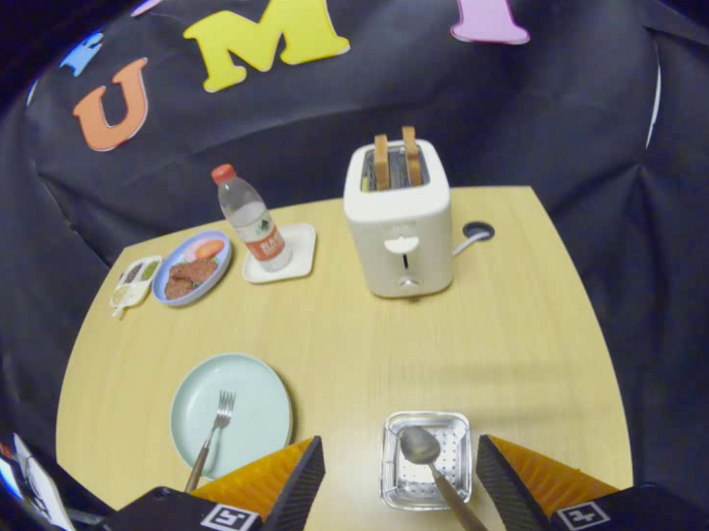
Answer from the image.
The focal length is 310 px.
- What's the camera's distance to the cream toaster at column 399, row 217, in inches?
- 12.5 in or so.
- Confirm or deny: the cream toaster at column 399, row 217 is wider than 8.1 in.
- No
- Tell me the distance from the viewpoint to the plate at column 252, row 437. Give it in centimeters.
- It's roughly 33.9 cm from the lens.
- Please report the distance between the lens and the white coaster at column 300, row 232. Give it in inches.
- The white coaster at column 300, row 232 sits about 22.3 in away.
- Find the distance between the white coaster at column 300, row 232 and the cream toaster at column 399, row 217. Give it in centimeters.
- Straight line: 32.2 cm.
